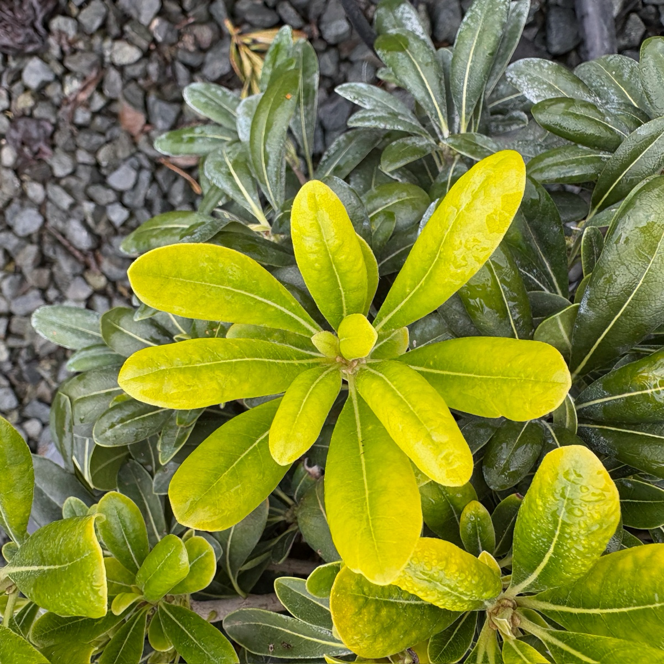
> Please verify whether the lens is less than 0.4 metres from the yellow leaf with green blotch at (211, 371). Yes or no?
Yes
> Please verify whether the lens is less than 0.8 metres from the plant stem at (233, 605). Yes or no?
Yes
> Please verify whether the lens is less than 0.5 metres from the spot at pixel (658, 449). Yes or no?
Yes
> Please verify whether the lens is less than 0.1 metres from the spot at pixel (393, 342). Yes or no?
No
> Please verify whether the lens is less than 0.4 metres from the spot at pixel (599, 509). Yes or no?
Yes
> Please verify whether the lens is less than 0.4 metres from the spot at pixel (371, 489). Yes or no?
Yes
